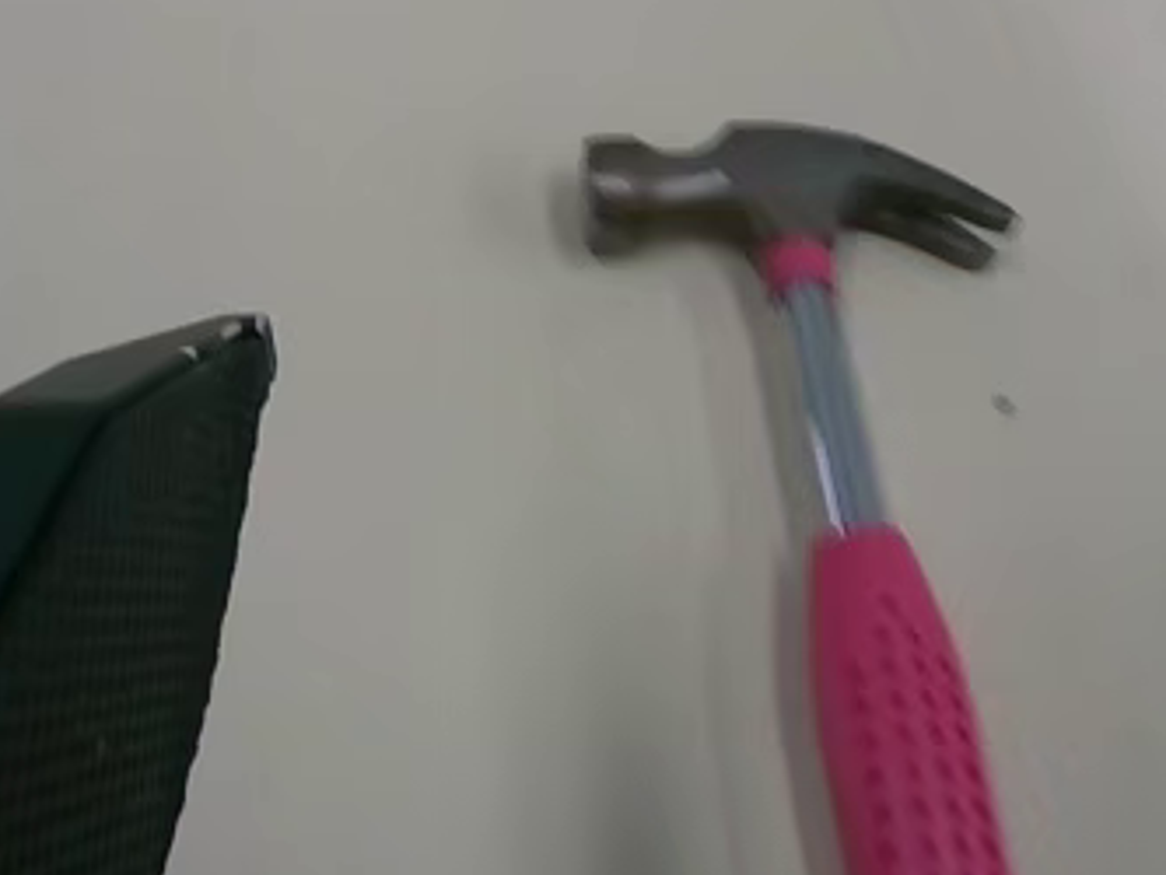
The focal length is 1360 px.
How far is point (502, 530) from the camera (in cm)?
20.1
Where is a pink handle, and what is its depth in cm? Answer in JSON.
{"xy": [901, 740], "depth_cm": 17.5}
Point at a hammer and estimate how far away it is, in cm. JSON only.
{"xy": [779, 190], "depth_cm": 22.9}
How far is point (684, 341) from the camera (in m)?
0.223
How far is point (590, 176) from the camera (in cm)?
23.2
